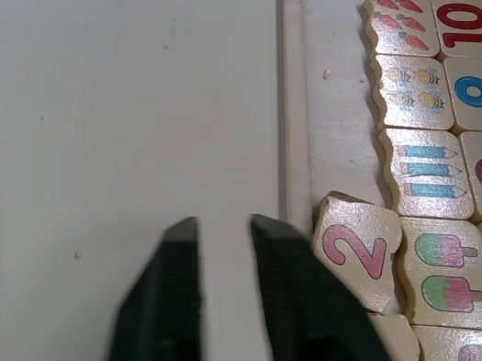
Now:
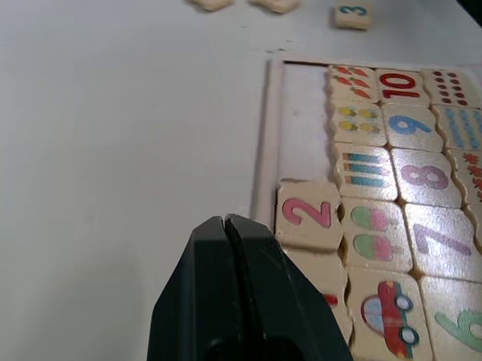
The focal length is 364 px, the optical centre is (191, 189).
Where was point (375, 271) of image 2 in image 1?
[453, 330]
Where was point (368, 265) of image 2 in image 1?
[443, 323]
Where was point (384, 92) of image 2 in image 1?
[445, 37]
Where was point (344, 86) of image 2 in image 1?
[391, 31]
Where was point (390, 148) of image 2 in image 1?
[459, 132]
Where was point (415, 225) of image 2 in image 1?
out of view
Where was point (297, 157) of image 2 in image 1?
[336, 152]
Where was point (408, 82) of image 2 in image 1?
[476, 17]
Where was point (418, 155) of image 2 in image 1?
out of view
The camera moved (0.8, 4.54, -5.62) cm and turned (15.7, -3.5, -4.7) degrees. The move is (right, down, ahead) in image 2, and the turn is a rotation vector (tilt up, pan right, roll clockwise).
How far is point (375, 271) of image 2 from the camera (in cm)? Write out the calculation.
Match in image 1: (453, 330)
Lens distortion: small
Without the rotation = (453, 330) rotated by (-15.7, 3.5, 4.7) degrees = (521, 504)
Disparity in y = 504 − 271 = 233 px
Pixels from centre = 504 − 189 = 315 px
Depth = (focal length × move down − pixels from centre × move ahead) / disparity = (364 × 4.54 − 315 × (-5.62)) / 233 = (1652.56 − (-1770.3)) / 233 = 3422.86 / 233 = 14.7 cm
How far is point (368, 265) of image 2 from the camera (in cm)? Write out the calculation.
Match in image 1: (443, 323)
Lens distortion: small
Without the rotation = (443, 323) rotated by (-15.7, 3.5, 4.7) degrees = (507, 492)
Disparity in y = 492 − 265 = 227 px
Pixels from centre = 492 − 189 = 303 px
Depth = (focal length × move down − pixels from centre × move ahead) / disparity = (364 × 4.54 − 303 × (-5.62)) / 227 = (1652.56 − (-1702.86)) / 227 = 3355.42 / 227 = 14.8 cm
